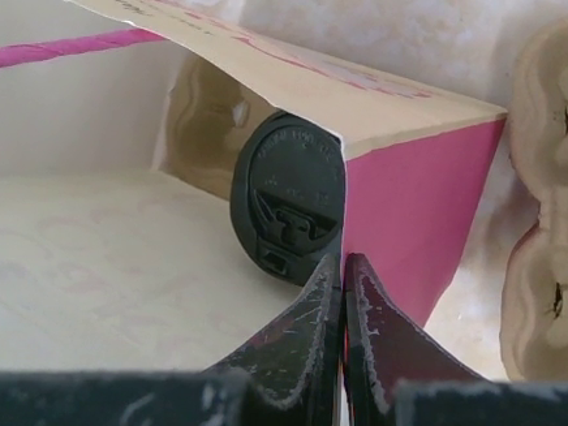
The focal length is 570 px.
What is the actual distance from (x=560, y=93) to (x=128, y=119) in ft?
0.873

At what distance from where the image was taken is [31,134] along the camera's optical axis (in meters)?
0.315

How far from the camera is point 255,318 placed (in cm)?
26.5

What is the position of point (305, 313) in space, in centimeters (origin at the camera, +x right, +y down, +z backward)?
(0.4, 1.8, -10.1)

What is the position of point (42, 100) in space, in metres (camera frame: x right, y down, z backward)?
(-0.125, -0.059, -0.312)

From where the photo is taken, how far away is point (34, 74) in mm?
299

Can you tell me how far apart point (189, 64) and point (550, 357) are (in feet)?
0.994

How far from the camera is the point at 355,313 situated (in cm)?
10.1

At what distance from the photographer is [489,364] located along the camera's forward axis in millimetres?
371

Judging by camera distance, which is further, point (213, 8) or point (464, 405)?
point (213, 8)

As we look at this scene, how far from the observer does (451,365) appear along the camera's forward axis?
7.5 centimetres

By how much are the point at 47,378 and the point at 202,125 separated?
384mm

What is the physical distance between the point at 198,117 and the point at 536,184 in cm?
23.7

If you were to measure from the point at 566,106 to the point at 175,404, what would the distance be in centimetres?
32.9

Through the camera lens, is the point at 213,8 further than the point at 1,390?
Yes

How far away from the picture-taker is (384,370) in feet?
0.247

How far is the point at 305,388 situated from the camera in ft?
0.223

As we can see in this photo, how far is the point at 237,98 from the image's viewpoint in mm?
409

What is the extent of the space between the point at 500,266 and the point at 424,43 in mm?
159

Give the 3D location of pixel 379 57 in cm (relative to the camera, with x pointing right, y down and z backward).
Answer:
(6.7, -10.8, -38.2)
